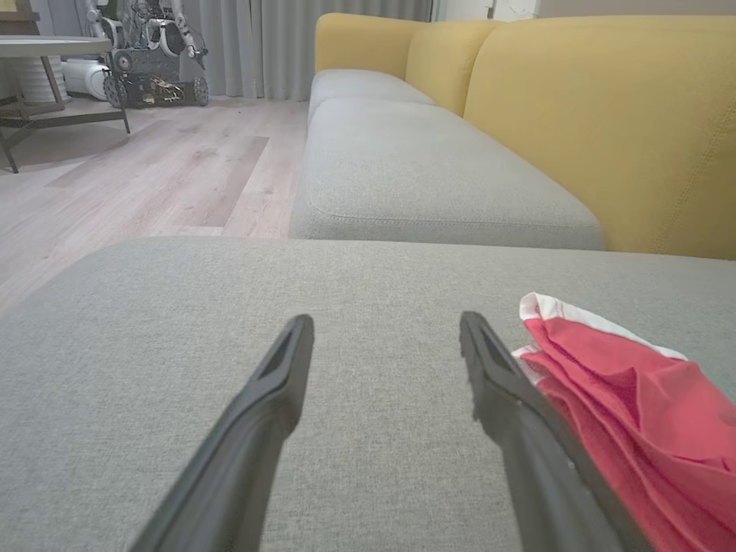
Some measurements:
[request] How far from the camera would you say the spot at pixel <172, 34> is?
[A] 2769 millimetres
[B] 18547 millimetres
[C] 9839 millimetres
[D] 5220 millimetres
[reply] [A] 2769 millimetres
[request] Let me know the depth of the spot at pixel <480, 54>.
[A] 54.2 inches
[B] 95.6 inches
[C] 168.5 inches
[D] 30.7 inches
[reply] [A] 54.2 inches
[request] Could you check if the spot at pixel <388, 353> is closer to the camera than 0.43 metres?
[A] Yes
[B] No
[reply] [A] Yes
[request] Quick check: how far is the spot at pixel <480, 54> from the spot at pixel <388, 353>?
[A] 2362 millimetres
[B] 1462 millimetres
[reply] [B] 1462 millimetres
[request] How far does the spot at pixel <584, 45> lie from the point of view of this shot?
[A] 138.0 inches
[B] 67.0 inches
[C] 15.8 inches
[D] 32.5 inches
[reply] [D] 32.5 inches
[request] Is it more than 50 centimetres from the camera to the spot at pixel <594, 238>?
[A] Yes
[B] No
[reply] [A] Yes
